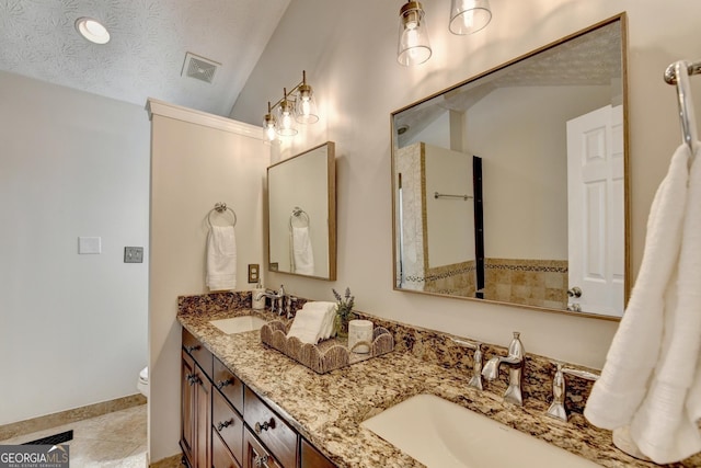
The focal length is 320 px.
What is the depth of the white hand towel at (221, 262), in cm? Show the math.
Opposite edges: (221, 225), (221, 290)
True size ≈ 39.0 cm
Apparent size = 290 - 225 = 65 px
Depth = focal length · true size / apparent size = 320 · 39.0 / 65 = 192.0 cm
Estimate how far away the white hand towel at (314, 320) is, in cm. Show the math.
Opposite edges: (287, 332), (333, 332)
True size ≈ 18.2 cm
Apparent size = 333 - 287 = 46 px
Depth = focal length · true size / apparent size = 320 · 18.2 / 46 = 126.6 cm
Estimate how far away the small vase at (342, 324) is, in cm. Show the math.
Opposite edges: (341, 315), (341, 337)
True size ≈ 9.2 cm
Apparent size = 337 - 315 = 22 px
Depth = focal length · true size / apparent size = 320 · 9.2 / 22 = 133.8 cm
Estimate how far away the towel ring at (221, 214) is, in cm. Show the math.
Opposite edges: (206, 216), (237, 216)
True size ≈ 18.9 cm
Apparent size = 237 - 206 = 31 px
Depth = focal length · true size / apparent size = 320 · 18.9 / 31 = 195.1 cm
